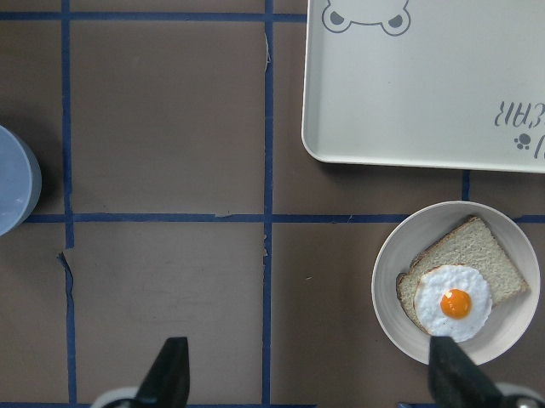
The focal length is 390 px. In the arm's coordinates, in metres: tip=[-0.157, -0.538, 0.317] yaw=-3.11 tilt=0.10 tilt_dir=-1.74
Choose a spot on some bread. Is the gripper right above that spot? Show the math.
Bread: pixel (470, 246)
Spot straight below the gripper: (282, 250)
Error right in the picture: about 0.220 m
Error up in the picture: about 0.002 m
Picture right, in the arm's axes = (cos(yaw), sin(yaw)) = (cos(-3.11), sin(-3.11)) = (-1.000, -0.032)
Picture up, in the arm's axes = (-sin(yaw), cos(yaw)) = (0.032, -1.000)
Move = error right * picture right + error up * picture up = 0.220 * (-1.000, -0.032) + 0.002 * (0.032, -1.000) = (-0.220, -0.009) m
Goal = tip + move = (-0.157, -0.538) + (-0.220, -0.009) = (-0.377, -0.547) m
Length of the move = sqrt((-0.220)^2 + (-0.009)^2) = 0.220 m
Lined up (within 0.02 m)? 0.220 >= 0.02, so no
